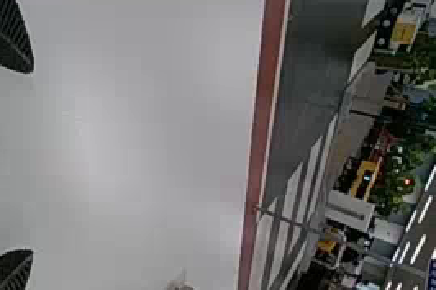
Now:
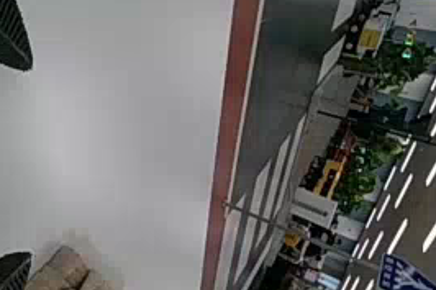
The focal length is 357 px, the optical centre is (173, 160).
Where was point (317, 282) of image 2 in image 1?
[355, 289]
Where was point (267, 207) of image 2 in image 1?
[300, 211]
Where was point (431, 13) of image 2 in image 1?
out of view
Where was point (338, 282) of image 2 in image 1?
[378, 289]
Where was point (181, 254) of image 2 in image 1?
[214, 263]
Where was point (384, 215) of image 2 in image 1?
[426, 217]
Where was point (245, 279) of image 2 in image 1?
[278, 285]
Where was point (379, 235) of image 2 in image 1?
[421, 238]
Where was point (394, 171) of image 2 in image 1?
[435, 170]
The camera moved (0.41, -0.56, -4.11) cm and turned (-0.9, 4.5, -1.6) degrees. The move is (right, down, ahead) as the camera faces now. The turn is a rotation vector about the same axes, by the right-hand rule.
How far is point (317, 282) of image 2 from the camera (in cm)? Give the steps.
Same point in image 1: (355, 289)
Lens distortion: small
With the camera's turn undone = (355, 289) rotated by (0.9, -4.5, 1.6) degrees = (317, 283)
Shift in y = 283 - 282 = 1 px, too small to triangulate
Estimated depth ≈ 910.1 cm
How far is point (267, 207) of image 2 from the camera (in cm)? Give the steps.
Same point in image 1: (300, 211)
Lens distortion: small
With the camera's turn undone = (300, 211) rotated by (0.9, -4.5, 1.6) degrees = (268, 207)
Shift in x = 268 - 267 = 1 px, too small to triangulate
Estimated depth ≈ 563.5 cm
